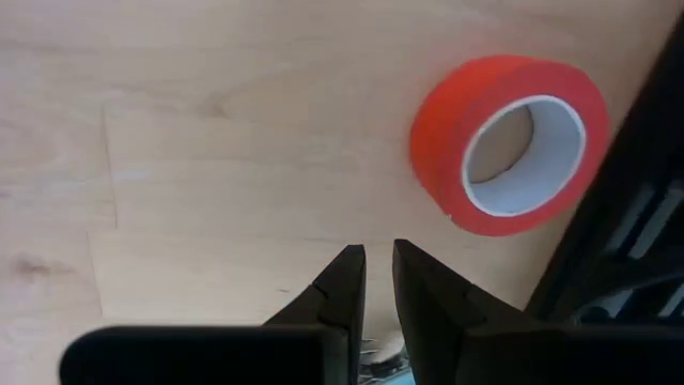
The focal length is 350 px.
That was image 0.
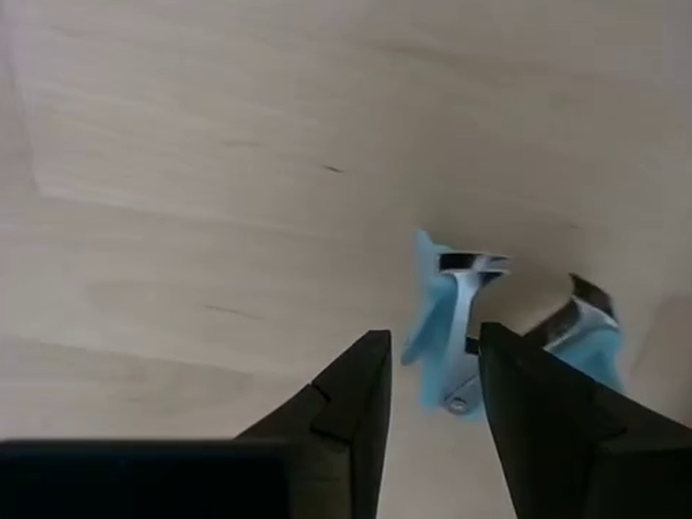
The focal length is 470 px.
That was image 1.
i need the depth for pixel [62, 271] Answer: Somewhere near 13.7 cm.
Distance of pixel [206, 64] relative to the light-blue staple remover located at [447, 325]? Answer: About 8.0 cm, straight-line.
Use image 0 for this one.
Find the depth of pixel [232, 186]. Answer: Roughly 13.3 cm from the viewpoint.
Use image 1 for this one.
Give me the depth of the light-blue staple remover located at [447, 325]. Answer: Approximately 10.6 cm.
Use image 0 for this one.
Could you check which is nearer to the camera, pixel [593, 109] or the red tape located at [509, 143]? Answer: Pixel [593, 109], it seems.
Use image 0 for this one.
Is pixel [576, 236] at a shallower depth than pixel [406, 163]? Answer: no
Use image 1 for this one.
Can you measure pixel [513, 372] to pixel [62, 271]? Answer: About 12.4 cm.
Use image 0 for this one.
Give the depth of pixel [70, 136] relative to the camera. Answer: That's 11.6 cm.
